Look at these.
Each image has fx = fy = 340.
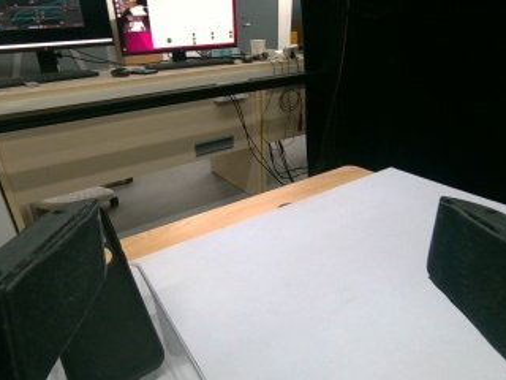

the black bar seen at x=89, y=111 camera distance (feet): 3.3
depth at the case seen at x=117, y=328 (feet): 1.0
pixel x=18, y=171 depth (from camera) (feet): 4.1
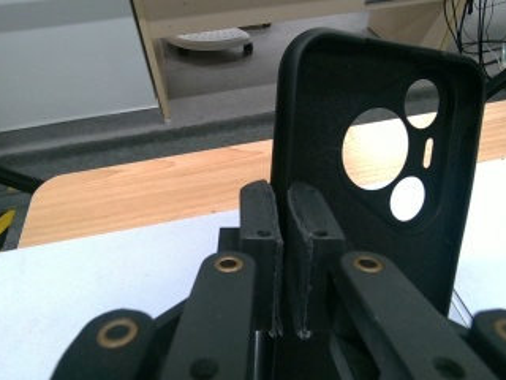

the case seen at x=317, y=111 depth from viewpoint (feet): 0.4
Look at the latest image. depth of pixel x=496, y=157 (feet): 1.1
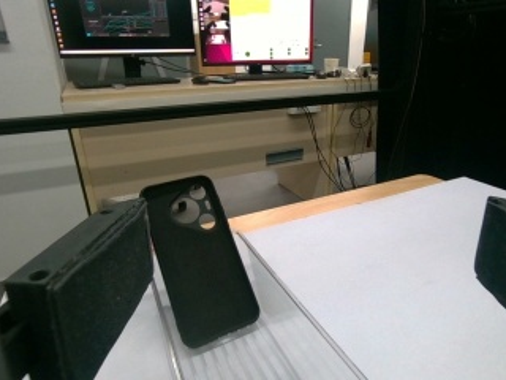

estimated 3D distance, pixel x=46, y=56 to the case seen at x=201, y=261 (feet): 3.9
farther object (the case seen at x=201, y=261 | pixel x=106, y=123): pixel x=106, y=123
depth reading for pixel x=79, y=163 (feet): 4.5
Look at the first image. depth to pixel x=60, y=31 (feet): 4.8
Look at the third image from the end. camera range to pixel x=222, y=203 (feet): 6.4
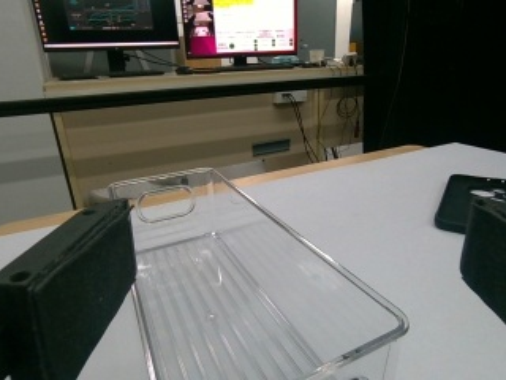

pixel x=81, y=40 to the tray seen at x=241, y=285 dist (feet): 5.5
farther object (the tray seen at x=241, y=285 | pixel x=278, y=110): pixel x=278, y=110
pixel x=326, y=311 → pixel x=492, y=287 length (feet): 0.4
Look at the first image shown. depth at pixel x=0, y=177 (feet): 3.9
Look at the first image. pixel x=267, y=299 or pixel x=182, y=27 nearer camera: pixel x=267, y=299
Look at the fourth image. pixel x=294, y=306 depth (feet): 0.8
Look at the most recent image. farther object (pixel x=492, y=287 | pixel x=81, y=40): pixel x=81, y=40
